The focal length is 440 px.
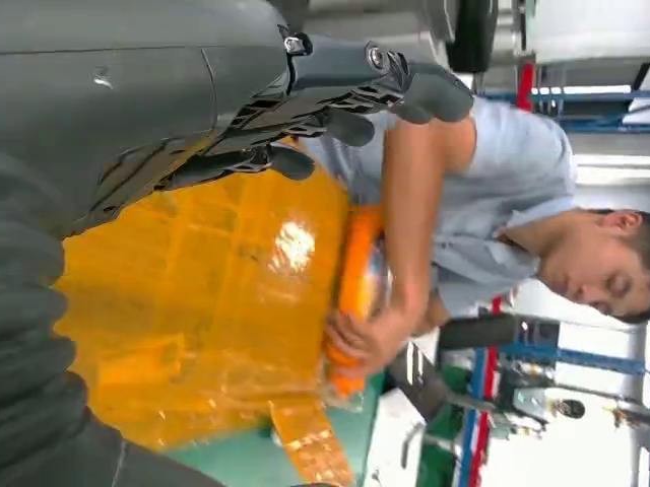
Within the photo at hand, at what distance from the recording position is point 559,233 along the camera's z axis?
63.1 cm

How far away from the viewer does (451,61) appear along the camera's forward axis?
1186mm

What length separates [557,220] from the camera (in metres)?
0.637

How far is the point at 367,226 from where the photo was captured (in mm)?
622

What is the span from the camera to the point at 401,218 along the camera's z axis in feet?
1.863

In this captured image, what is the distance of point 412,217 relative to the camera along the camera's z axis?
564 millimetres

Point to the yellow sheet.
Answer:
(200, 294)

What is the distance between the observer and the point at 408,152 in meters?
0.541

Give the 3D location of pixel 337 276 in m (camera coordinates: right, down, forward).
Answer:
(0.020, 0.049, 0.645)

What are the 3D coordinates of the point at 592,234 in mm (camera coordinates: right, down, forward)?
(391, -13, 601)

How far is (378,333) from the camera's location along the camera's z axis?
22.63 inches
